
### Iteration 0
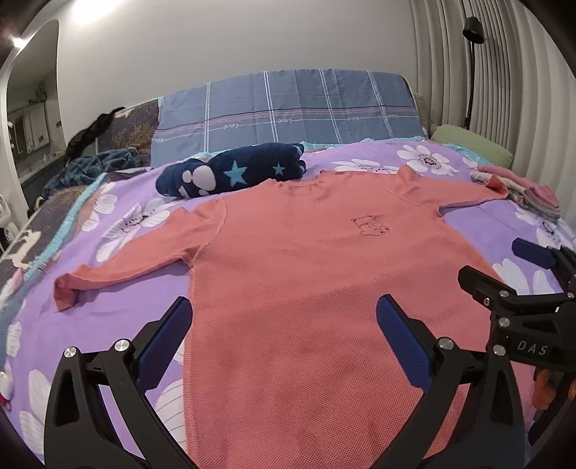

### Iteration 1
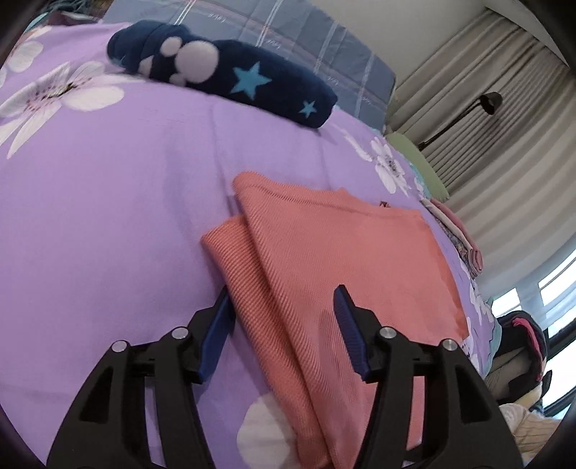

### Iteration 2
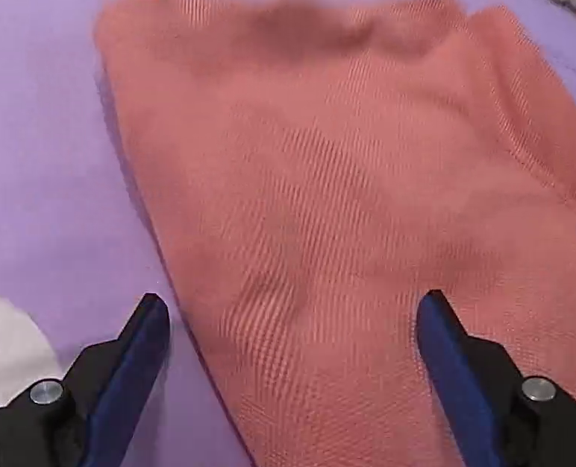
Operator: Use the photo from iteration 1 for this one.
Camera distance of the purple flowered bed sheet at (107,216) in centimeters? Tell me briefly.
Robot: That's 9.0 cm.
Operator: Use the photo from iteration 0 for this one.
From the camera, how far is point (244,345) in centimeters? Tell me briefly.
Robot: 17.8 cm.
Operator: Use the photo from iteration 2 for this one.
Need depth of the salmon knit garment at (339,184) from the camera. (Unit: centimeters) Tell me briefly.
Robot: Close to 14.3 cm.
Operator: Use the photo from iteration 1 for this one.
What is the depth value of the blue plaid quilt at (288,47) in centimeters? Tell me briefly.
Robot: It's about 65.6 cm away.
